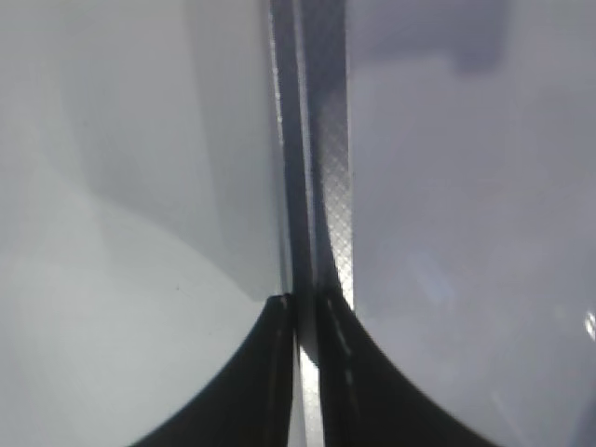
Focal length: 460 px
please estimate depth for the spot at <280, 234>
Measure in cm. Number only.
10.2
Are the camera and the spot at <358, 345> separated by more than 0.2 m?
No
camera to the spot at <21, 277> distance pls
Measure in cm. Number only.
10.4
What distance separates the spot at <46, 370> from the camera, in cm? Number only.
11.5
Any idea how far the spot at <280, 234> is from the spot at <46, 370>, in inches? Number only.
2.7
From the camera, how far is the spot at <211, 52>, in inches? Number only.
3.4
